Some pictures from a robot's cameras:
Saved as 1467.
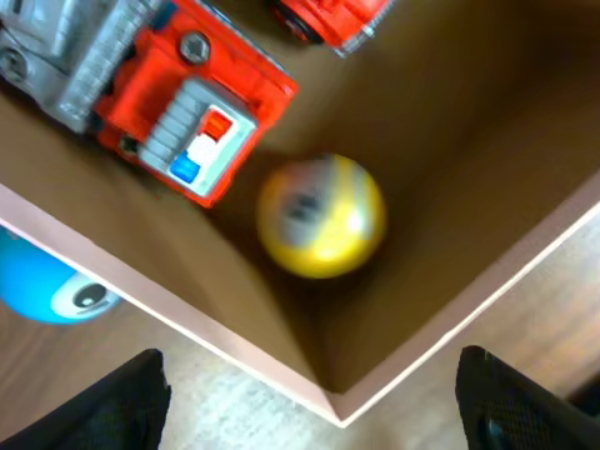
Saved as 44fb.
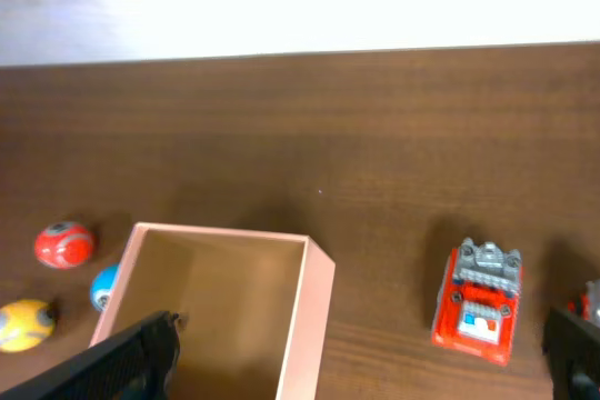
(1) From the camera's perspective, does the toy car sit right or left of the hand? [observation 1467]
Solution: Left.
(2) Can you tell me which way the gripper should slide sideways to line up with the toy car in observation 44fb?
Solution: Right.
